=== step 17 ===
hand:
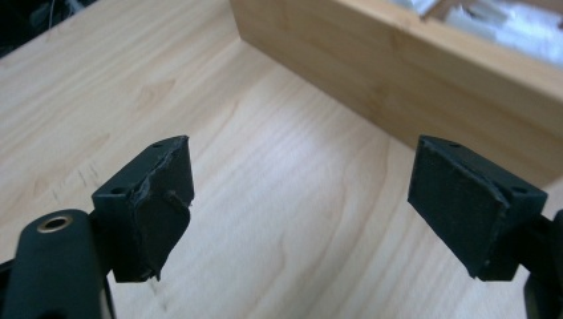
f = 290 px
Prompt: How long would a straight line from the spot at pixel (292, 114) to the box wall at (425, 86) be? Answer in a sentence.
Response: The segment joining the spot at pixel (292, 114) and the box wall at (425, 86) has a length of 9.0 centimetres.

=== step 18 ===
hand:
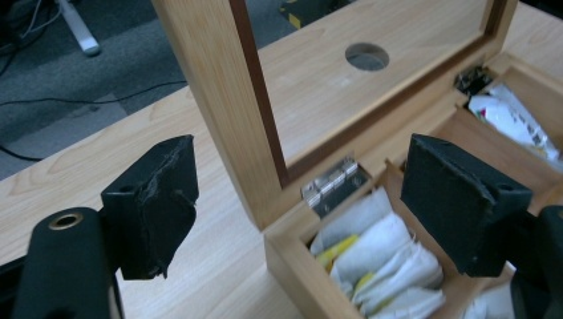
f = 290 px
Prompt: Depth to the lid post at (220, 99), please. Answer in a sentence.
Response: The depth at the lid post at (220, 99) is 9.6 centimetres.

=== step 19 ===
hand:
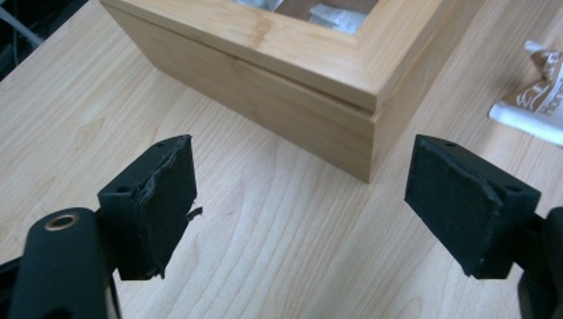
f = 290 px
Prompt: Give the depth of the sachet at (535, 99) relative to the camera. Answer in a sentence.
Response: Relative to the camera, the sachet at (535, 99) sits at a depth of 16.6 centimetres.

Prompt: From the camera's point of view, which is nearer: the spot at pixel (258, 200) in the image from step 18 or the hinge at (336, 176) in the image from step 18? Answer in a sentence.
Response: In the comparison between the spot at pixel (258, 200) in the image from step 18 and the hinge at (336, 176) in the image from step 18, the closer to the camera is the spot at pixel (258, 200) in the image from step 18.

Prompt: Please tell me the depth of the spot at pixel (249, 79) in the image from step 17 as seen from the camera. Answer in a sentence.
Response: Looking through the camera, the spot at pixel (249, 79) in the image from step 17 is about 22.7 centimetres away.

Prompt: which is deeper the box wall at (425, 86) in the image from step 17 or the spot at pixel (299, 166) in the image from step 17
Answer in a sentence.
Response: Depth comparison of the box wall at (425, 86) in the image from step 17 and the spot at pixel (299, 166) in the image from step 17: the farther is the spot at pixel (299, 166) in the image from step 17.

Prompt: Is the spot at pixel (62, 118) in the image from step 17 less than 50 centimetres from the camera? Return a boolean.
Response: true

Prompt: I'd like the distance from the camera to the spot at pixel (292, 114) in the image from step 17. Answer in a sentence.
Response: Seen from the camera, the spot at pixel (292, 114) in the image from step 17 lies at a depth of 20.3 centimetres.

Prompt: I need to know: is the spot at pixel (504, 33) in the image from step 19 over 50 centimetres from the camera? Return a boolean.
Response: false

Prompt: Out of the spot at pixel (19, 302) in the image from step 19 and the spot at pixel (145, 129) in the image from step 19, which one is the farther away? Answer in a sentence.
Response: In terms of distance to the camera, between the spot at pixel (19, 302) in the image from step 19 and the spot at pixel (145, 129) in the image from step 19 the larger belongs to the spot at pixel (145, 129) in the image from step 19.

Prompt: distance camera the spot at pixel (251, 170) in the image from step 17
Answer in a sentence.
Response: The spot at pixel (251, 170) in the image from step 17 has a depth from the camera of 18.6 centimetres.

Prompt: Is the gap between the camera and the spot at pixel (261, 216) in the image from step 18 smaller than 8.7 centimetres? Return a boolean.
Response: false

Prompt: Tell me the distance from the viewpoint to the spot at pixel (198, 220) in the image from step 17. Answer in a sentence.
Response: The camera is separated from the spot at pixel (198, 220) in the image from step 17 by 17.4 centimetres.

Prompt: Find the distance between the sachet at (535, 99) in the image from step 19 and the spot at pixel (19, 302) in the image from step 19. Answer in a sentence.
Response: The distance separating the sachet at (535, 99) in the image from step 19 and the spot at pixel (19, 302) in the image from step 19 is roughly 23.3 centimetres.

